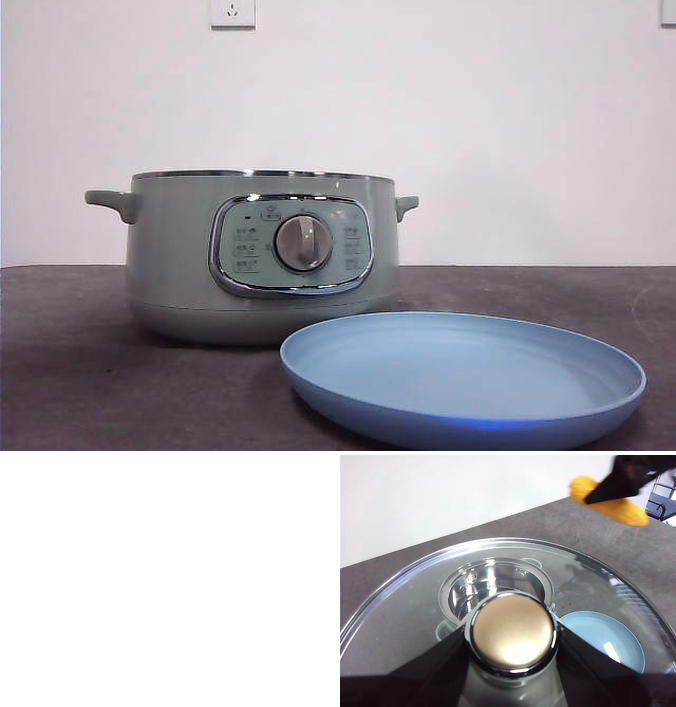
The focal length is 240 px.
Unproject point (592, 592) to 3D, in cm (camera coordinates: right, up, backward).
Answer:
(22.5, -3.2, -67.0)

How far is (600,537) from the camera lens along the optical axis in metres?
0.88

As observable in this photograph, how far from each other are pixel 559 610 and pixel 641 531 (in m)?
0.53

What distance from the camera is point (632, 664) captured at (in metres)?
0.49

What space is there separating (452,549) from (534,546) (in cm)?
7.3

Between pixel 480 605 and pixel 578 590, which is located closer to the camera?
pixel 480 605

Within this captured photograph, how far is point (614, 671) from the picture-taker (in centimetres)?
8.0

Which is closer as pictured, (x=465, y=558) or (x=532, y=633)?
(x=532, y=633)

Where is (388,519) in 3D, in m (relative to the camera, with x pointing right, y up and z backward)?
(-0.397, 0.198, -0.772)

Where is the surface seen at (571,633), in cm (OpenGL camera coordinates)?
(2.8, -2.5, -11.3)

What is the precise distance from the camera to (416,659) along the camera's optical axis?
8.9 cm

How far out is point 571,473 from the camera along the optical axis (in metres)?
1.09

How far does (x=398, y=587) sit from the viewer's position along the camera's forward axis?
192 mm

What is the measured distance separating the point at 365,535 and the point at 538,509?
0.69 m

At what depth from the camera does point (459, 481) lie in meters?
0.83

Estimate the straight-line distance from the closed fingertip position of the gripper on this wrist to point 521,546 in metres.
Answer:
0.10

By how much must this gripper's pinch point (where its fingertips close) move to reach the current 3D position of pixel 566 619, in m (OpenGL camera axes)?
(0.136, -0.066, -0.454)

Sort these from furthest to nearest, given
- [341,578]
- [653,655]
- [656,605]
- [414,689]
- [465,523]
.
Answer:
[465,523] → [341,578] → [656,605] → [653,655] → [414,689]

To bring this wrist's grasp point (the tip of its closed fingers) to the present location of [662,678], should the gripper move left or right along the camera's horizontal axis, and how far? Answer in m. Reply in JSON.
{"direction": "right", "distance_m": 0.036}

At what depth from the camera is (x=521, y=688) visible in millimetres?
115

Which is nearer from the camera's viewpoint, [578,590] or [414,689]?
[414,689]

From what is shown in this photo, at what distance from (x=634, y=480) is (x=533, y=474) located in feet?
2.42

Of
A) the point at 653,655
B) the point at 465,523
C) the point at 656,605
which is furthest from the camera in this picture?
the point at 465,523

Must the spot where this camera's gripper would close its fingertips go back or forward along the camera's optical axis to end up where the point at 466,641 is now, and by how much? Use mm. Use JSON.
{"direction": "back", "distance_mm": 22}

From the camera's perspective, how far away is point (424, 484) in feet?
2.54

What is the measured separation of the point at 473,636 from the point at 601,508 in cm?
34.0

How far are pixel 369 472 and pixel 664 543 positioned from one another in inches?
38.01
